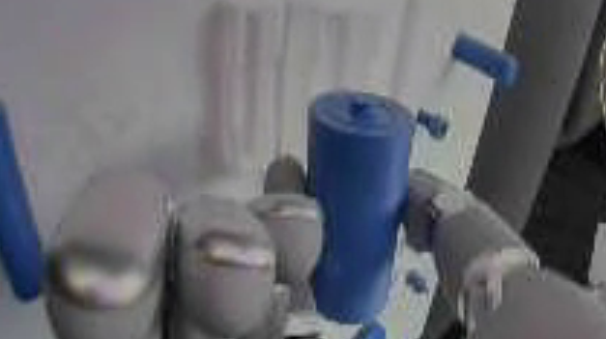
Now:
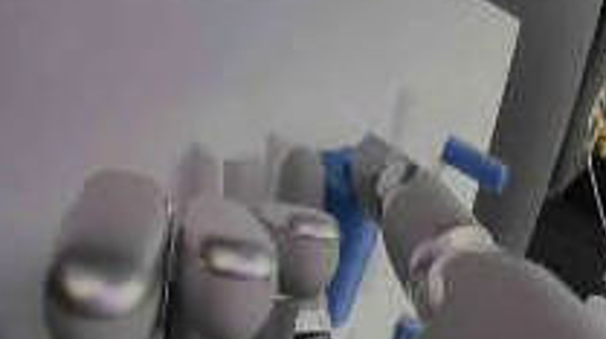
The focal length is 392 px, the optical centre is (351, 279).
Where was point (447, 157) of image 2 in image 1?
[459, 51]
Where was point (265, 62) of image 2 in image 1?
out of view
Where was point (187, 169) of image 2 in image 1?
[209, 25]
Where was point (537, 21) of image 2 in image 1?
out of view
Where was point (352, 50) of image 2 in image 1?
out of view
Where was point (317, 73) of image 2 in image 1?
out of view
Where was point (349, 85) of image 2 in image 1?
out of view
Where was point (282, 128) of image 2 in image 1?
out of view
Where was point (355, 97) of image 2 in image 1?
out of view
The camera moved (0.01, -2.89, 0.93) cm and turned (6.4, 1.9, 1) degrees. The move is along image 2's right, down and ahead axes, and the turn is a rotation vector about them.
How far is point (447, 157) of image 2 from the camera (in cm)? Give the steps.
In image 1: (459, 51)
Lens distortion: too large to triangulate
Depth ≈ 23.6 cm
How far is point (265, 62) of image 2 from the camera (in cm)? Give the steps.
In image 1: out of view, so can't triangulate
Depth ≈ 12.3 cm
